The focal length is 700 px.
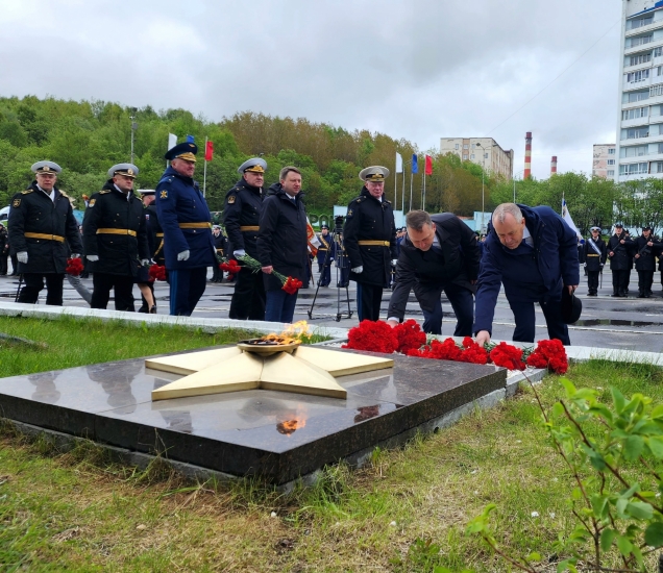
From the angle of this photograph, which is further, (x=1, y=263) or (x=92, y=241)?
(x=1, y=263)

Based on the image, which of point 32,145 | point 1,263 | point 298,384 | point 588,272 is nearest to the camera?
point 298,384

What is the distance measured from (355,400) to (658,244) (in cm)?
1788

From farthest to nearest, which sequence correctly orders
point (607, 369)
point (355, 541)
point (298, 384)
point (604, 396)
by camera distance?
point (607, 369) → point (604, 396) → point (298, 384) → point (355, 541)

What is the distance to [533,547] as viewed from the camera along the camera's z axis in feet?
8.10

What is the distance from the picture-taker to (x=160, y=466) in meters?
3.12

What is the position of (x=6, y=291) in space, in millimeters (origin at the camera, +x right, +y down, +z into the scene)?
(-7229, 104, 15641)

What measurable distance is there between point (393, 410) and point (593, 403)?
7.53 feet

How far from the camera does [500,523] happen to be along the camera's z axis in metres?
2.63

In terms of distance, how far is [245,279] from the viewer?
8688mm

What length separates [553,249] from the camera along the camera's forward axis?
6.07 metres

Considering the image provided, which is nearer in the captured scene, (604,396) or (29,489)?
(29,489)

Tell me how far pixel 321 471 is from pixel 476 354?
2.41 meters

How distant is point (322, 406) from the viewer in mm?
3615

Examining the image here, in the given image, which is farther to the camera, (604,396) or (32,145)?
(32,145)

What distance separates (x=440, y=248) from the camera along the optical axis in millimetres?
6555

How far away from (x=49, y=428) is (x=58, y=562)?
141cm

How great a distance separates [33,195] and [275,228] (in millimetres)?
3451

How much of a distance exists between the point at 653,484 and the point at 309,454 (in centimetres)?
149

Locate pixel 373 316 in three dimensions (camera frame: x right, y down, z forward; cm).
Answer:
(52, 37, 866)

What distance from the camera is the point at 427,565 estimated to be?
232 cm

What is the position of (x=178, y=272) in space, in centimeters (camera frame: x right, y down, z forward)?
(-181, -17, 834)

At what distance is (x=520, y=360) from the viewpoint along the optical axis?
213 inches
